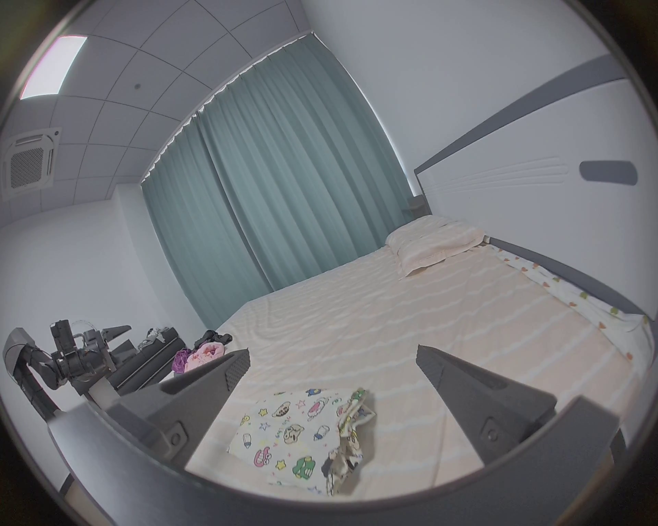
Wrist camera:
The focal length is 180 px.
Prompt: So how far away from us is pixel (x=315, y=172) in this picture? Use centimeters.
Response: ~156.3 cm

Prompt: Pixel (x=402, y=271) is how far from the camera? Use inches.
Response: ~29.8 in

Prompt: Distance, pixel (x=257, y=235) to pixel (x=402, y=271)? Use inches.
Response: ~61.8 in

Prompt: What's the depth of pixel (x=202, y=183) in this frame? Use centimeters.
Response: ~173.7 cm

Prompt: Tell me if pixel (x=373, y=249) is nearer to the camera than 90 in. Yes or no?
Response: yes

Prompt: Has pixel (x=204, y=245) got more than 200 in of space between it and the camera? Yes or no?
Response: no

